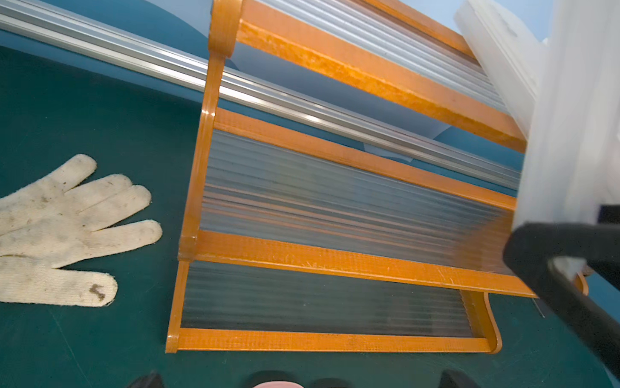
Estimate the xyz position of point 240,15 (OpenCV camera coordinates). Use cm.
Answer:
(-2.8, -6.5, 11.6)

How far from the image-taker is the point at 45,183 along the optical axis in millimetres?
312

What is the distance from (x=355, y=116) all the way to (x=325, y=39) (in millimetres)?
353

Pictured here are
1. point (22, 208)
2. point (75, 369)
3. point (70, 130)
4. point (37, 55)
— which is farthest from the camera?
point (37, 55)

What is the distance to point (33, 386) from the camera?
0.23m

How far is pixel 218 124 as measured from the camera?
0.26 m

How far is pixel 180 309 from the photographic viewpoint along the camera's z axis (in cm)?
27.6

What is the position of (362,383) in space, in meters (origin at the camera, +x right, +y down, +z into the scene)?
(0.067, 0.228, 0.355)

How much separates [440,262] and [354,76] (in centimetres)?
23.3

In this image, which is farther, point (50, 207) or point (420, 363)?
point (420, 363)

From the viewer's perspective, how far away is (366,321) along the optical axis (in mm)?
390

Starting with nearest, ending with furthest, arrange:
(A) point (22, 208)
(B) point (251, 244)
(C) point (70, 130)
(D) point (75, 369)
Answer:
1. (B) point (251, 244)
2. (D) point (75, 369)
3. (A) point (22, 208)
4. (C) point (70, 130)

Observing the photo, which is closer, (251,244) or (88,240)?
(251,244)

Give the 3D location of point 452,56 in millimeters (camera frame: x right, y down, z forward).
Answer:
(100, -89, 211)

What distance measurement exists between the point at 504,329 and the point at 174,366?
542 mm

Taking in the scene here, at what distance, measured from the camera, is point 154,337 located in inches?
11.33

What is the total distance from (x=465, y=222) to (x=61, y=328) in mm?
451

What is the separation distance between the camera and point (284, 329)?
340 millimetres

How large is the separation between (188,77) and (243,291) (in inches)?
11.00

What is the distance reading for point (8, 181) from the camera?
1.002ft

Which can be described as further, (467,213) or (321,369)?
(467,213)

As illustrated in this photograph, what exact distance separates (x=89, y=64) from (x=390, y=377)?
1.933 feet

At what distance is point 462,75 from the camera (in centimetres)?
20.4
